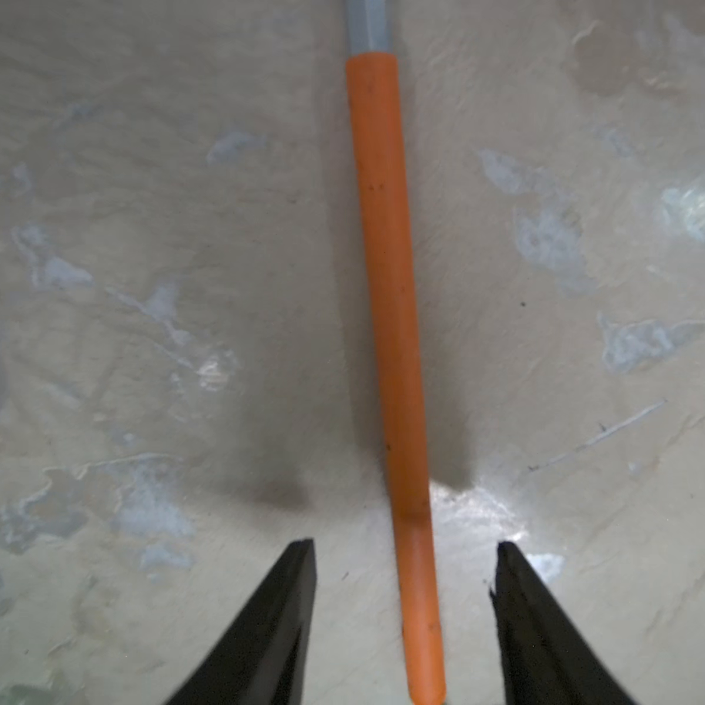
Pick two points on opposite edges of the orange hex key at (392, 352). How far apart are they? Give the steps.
Physical size ≈ 1.0 cm
Opposite edges: (375, 354), (420, 350)
Size in the image = sqrt((420 - 375)^2 + (354 - 350)^2) = 45 px
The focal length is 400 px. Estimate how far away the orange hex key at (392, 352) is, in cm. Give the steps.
Distance = focal length * physical size / size in the image = 400 * 1.0 / 45 = 8.9 cm
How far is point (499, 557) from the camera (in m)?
0.090
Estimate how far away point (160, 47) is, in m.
0.080
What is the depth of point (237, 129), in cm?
8.5
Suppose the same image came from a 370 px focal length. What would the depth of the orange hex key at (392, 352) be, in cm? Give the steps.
Distance = focal length * physical size / size in the image = 370 * 1.0 / 45 = 8.2 cm
